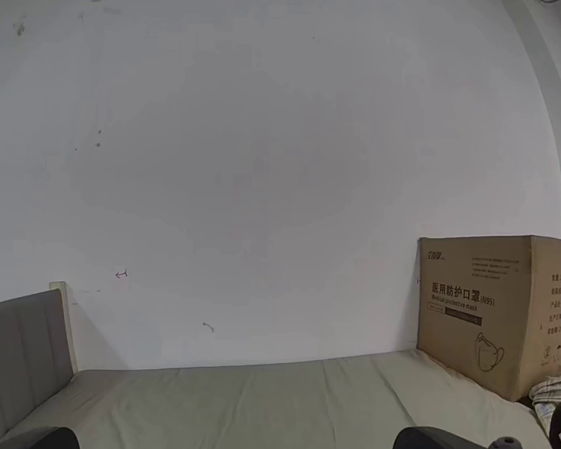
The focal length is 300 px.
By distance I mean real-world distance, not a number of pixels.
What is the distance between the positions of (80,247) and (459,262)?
146.1 cm

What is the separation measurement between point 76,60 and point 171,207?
896 mm

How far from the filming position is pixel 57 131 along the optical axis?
105.2 centimetres

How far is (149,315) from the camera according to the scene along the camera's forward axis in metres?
1.047

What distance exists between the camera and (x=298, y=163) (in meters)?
1.217

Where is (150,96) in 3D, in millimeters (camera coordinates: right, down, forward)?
(-512, -561, 1140)

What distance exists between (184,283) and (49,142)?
871 mm

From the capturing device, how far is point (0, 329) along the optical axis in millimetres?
546

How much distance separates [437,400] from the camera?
0.716 meters

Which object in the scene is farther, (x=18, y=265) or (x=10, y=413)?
(x=18, y=265)

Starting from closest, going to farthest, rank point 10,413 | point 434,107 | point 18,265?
point 10,413, point 18,265, point 434,107

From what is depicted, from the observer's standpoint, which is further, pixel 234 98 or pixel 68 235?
pixel 234 98

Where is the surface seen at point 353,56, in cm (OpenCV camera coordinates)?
(36.3, -81.1, 131.9)

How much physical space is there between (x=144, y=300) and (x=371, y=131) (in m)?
1.180

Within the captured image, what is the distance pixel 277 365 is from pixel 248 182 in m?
0.719

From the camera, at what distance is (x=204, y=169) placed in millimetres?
1147

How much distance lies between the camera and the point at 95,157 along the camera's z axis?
1073 millimetres

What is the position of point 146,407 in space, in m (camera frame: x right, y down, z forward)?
(-0.382, 0.518, 0.696)

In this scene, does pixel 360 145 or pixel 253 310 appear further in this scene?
pixel 360 145

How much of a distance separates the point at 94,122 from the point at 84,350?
38.08 inches

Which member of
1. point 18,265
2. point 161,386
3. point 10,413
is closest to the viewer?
point 10,413

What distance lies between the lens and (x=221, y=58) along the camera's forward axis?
1210mm

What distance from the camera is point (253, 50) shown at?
1.240 metres
